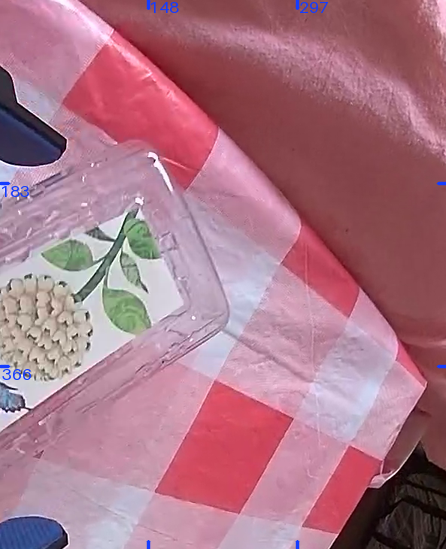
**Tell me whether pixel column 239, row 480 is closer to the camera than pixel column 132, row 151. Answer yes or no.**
No

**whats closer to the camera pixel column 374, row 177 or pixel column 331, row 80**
pixel column 331, row 80

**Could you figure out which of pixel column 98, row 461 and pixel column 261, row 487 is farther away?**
pixel column 261, row 487

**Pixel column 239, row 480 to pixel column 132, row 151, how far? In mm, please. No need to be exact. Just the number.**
155

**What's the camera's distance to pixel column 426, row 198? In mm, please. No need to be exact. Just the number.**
204

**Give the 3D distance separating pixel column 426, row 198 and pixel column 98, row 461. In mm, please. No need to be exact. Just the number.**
186

